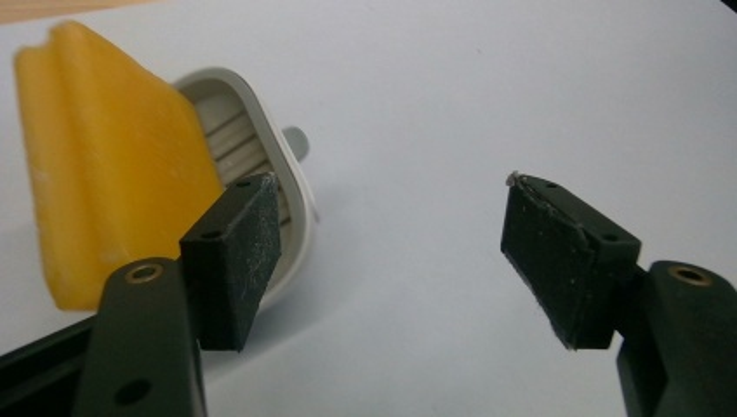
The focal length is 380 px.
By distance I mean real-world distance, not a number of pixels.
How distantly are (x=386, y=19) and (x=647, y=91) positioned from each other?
23.9 cm

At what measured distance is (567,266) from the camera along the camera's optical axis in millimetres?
81

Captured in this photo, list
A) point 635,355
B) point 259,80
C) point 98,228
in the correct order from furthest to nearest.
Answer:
point 259,80 > point 98,228 > point 635,355

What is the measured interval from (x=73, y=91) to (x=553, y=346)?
248 mm

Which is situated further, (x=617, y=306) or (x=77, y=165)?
(x=77, y=165)

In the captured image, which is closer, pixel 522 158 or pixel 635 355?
pixel 635 355

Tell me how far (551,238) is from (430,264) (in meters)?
0.137

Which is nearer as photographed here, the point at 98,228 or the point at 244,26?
the point at 98,228

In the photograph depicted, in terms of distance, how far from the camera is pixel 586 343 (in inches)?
3.10

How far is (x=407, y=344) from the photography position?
0.198 meters

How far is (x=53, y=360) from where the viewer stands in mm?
63

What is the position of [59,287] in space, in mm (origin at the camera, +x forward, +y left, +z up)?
(100, 82, -21)

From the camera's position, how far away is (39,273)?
186 millimetres

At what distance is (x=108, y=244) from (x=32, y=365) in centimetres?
4.8

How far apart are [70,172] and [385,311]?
15.1cm

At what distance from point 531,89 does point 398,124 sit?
0.126 meters

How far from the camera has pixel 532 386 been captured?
0.655 ft

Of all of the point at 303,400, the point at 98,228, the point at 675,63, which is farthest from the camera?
the point at 675,63

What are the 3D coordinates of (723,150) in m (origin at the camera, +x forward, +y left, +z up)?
(0.311, -0.297, 0.048)

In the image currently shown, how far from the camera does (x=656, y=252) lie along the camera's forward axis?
0.820 feet

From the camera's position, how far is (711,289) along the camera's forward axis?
6.6cm

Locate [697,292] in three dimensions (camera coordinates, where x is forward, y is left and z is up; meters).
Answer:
(0.065, -0.058, -0.015)

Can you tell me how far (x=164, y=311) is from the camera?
0.208ft
